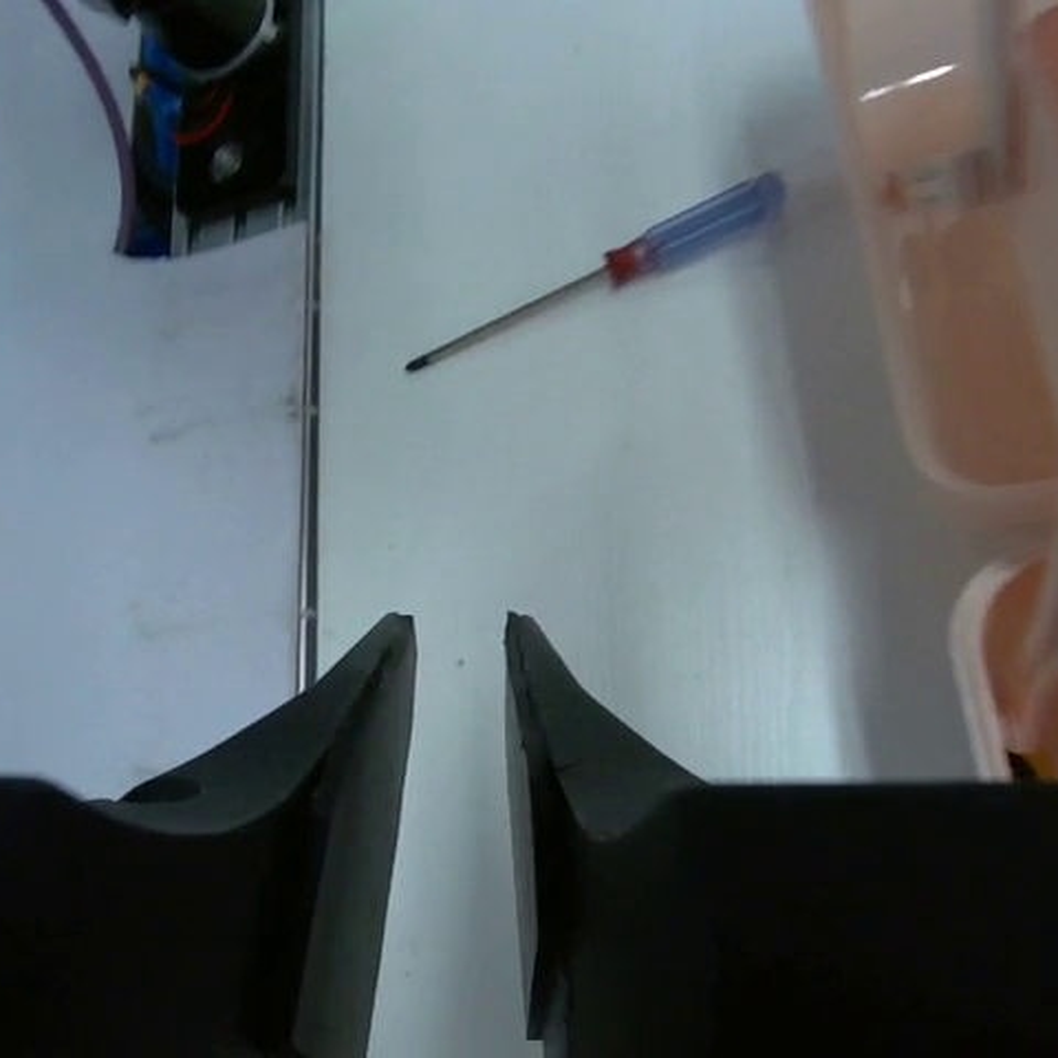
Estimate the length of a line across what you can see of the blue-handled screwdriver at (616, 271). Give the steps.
Physical size ≈ 16.8 cm
Edge pixels: (417, 371), (784, 188)
Size in pixels = sqrt((784 - 417)^2 + (371 - 188)^2) = 410 px
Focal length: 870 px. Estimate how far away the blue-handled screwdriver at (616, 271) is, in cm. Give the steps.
Distance from the camera = focal length * physical size / size in pixels = 870 * 16.8 / 410 = 35.6 cm
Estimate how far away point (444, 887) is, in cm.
33.5
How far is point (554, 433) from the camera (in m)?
0.356
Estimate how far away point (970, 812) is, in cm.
3.4
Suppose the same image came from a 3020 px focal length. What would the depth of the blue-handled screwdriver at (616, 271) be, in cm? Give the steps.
Distance from the camera = focal length * physical size / size in pixels = 3020 * 16.8 / 410 = 123.7 cm
